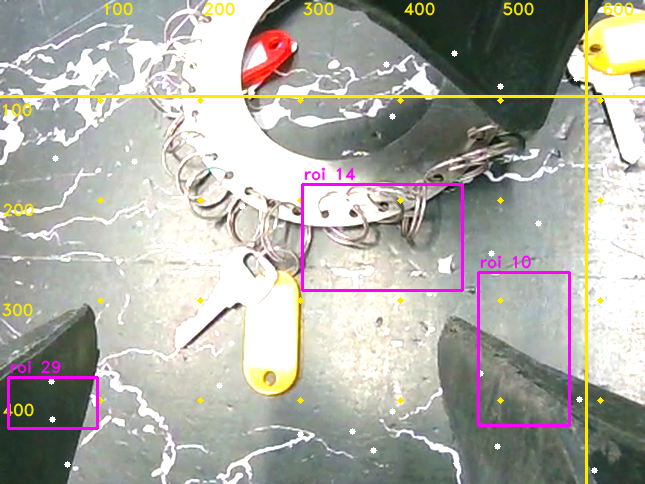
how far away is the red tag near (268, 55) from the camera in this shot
Looks like 10.4 in.
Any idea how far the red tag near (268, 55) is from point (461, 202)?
I get 4.2 in.
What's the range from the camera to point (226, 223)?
That's 10.0 in.
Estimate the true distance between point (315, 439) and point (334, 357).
Just about 1.2 in.
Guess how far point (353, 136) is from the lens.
It's roughly 9.8 in from the lens.
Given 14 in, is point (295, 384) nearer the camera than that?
Yes
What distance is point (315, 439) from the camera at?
Roughly 8.8 in from the viewpoint.
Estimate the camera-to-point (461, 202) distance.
Point (461, 202) sits about 9.1 in away.
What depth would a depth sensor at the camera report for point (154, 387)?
It's about 9.6 in away.
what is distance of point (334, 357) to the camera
Approximately 9.0 in.
